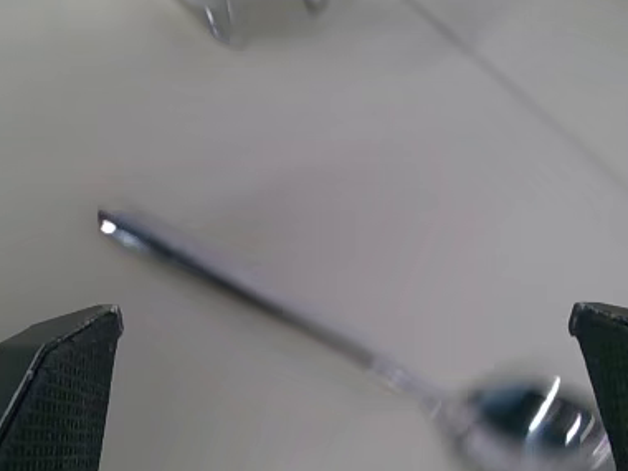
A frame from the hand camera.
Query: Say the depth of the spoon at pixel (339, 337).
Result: 20.2 centimetres
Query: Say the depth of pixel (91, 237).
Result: 19.3 centimetres
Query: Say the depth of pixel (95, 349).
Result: 8.9 centimetres
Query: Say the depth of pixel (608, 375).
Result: 9.6 centimetres
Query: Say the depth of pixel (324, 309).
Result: 20.6 centimetres
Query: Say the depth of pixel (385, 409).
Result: 19.4 centimetres
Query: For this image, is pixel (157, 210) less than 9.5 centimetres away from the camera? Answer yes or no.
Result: no
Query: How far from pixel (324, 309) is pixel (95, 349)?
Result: 12.2 centimetres
